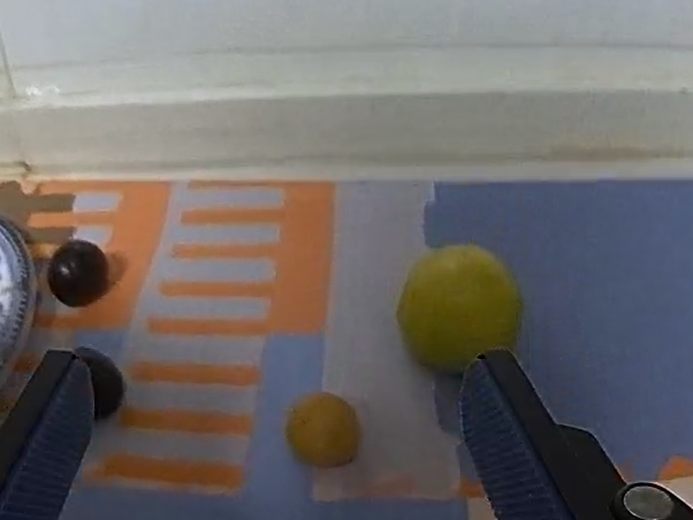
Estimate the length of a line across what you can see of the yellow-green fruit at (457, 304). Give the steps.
Physical span ≈ 4.6 cm
Edge pixels: (401, 332), (512, 279)
Span in the image = √((512 - 401)² + (332 - 279)²) = 123 px
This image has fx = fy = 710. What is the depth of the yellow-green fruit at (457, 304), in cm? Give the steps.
Distance = focal length · physical span / span in the image = 710 · 4.6 / 123 = 26.6 cm
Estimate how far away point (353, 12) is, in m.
0.360
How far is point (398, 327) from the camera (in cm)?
26.9
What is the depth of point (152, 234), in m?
0.352
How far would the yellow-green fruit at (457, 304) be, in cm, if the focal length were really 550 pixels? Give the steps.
Distance = focal length · physical span / span in the image = 550 · 4.6 / 123 = 20.6 cm
